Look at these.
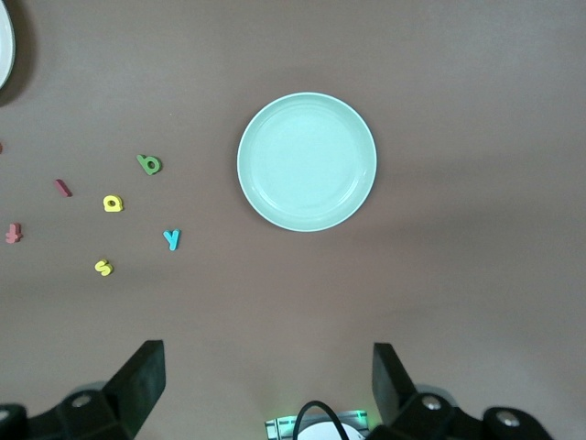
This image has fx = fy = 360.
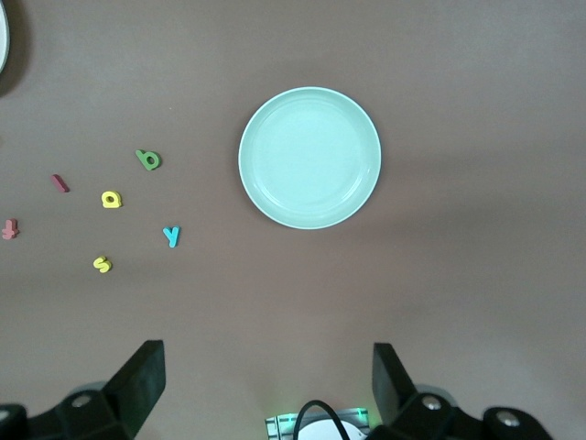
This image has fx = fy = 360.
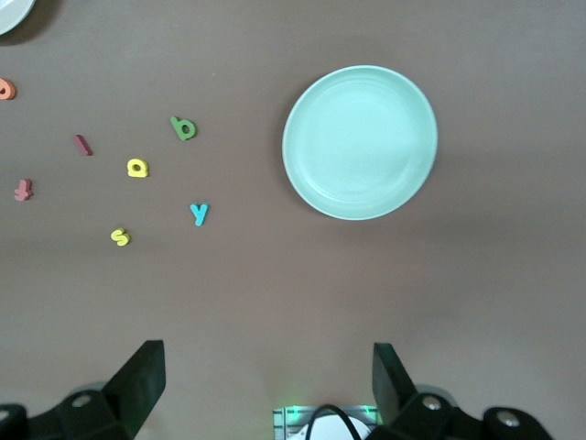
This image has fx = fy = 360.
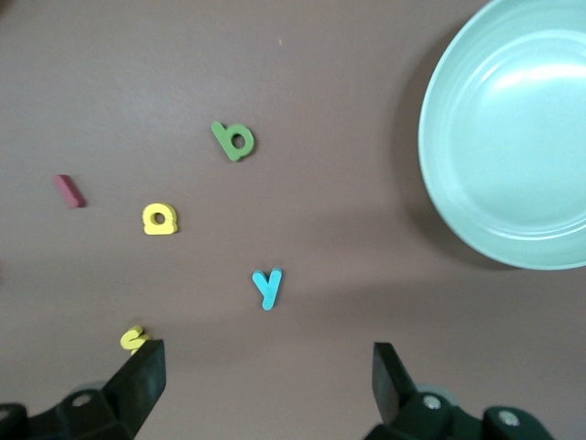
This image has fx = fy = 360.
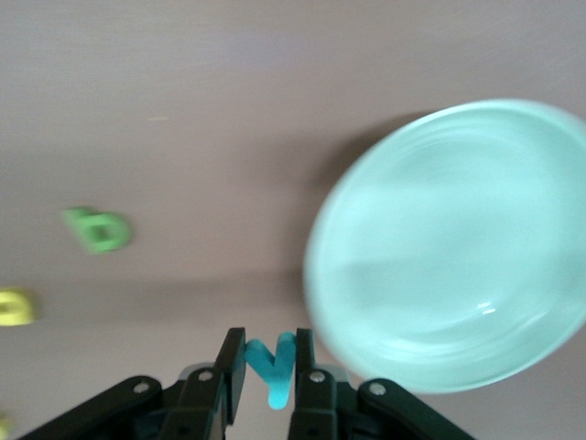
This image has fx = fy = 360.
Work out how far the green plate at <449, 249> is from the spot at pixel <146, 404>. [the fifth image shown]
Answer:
0.204 metres
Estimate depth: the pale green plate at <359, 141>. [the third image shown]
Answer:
0.476 metres
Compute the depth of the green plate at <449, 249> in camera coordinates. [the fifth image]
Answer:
0.240 metres
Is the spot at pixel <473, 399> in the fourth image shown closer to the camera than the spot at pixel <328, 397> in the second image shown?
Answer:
yep
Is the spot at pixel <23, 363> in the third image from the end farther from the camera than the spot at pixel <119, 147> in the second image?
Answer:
yep
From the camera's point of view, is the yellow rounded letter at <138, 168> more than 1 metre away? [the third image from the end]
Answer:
nope
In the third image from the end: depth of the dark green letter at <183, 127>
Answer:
0.468 metres
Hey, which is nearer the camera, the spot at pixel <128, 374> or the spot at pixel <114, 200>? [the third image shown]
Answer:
the spot at pixel <128, 374>
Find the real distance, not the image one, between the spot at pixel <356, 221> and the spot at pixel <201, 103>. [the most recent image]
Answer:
0.117 metres
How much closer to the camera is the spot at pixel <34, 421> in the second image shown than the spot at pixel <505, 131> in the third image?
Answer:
0.373 metres
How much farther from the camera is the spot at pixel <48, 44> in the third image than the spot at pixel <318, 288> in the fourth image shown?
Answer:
0.138 metres
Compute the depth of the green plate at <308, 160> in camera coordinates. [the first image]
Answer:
0.525 metres
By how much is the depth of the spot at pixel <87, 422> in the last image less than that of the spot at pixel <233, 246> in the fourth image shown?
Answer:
0.194 metres
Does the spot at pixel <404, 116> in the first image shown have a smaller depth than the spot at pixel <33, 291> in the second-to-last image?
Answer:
nope
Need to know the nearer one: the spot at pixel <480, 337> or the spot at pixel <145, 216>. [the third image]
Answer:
the spot at pixel <145, 216>
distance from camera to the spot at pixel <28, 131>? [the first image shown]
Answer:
0.507 metres
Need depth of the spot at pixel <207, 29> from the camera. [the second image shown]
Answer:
0.461 metres
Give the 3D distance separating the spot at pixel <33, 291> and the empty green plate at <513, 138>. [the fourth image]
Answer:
0.410 metres
